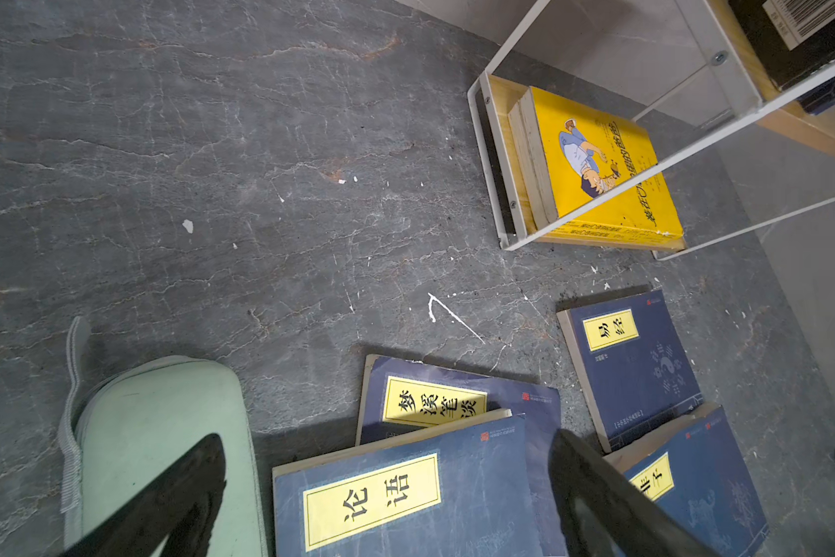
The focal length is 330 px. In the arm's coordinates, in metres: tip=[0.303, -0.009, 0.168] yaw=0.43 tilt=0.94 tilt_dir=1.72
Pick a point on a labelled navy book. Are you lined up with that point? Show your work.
Labelled navy book: at (414, 504)
Spot straight below the gripper: (304, 440)
Gap right in the picture ≈ 0.072 m
Gap up in the picture ≈ -0.036 m
Picture right, in the arm's axes = (cos(yaw), sin(yaw)) = (cos(0.43), sin(0.43)) = (0.909, 0.417)
Picture up, in the arm's axes = (-sin(yaw), cos(yaw)) = (-0.417, 0.909)
Move = gap right × picture right + gap up × picture up = 0.072 × (0.909, 0.417) + (-0.036) × (-0.417, 0.909) = (0.080, -0.003) m
New position = tip + move = (0.303, -0.009) + (0.080, -0.003) = (0.383, -0.012) m
Length of the move = √(0.080² + (-0.003)²) = 0.080 m
Lined up (within 0.02 m)? 0.080 ≥ 0.02, so no
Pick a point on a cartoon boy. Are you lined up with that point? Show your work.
Cartoon boy: at (580, 152)
Spot straight below the gripper: (304, 440)
Gap right in the picture ≈ 0.262 m
Gap up in the picture ≈ 0.262 m
Picture right, in the arm's axes = (cos(yaw), sin(yaw)) = (cos(0.43), sin(0.43)) = (0.909, 0.417)
Picture up, in the arm's axes = (-sin(yaw), cos(yaw)) = (-0.417, 0.909)
Move = gap right × picture right + gap up × picture up = 0.262 × (0.909, 0.417) + 0.262 × (-0.417, 0.909) = (0.129, 0.347) m
New position = tip + move = (0.303, -0.009) + (0.129, 0.347) = (0.432, 0.338) m
Length of the move = √(0.129² + 0.347²) = 0.370 m
Lined up (within 0.02 m)? 0.370 ≥ 0.02, so no
